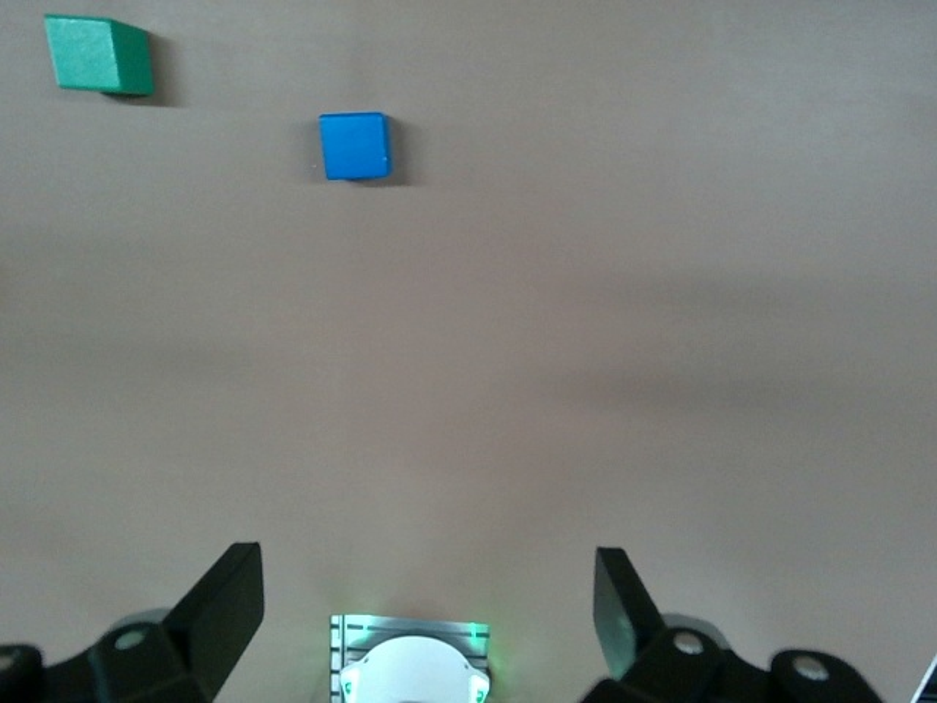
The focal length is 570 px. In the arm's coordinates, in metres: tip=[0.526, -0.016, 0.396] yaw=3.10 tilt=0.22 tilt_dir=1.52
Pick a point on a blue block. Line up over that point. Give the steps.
Blue block: at (356, 138)
Spot straight below the gripper: (457, 277)
Gap right in the picture ≈ -0.078 m
Gap up in the picture ≈ 0.124 m
Picture right, in the arm's axes = (cos(yaw), sin(yaw)) = (cos(3.10), sin(3.10)) = (-0.999, 0.042)
Picture up, in the arm's axes = (-sin(yaw), cos(yaw)) = (-0.042, -0.999)
Move = gap right * picture right + gap up * picture up = -0.078 * (-0.999, 0.042) + 0.124 * (-0.042, -0.999) = (0.073, -0.127) m
New position = tip + move = (0.526, -0.016) + (0.073, -0.127) = (0.599, -0.143) m
Length of the move = sqrt(0.073^2 + (-0.127)^2) = 0.146 m
Lined up to begin with (within 0.02 m)? 0.146 >= 0.02, so no
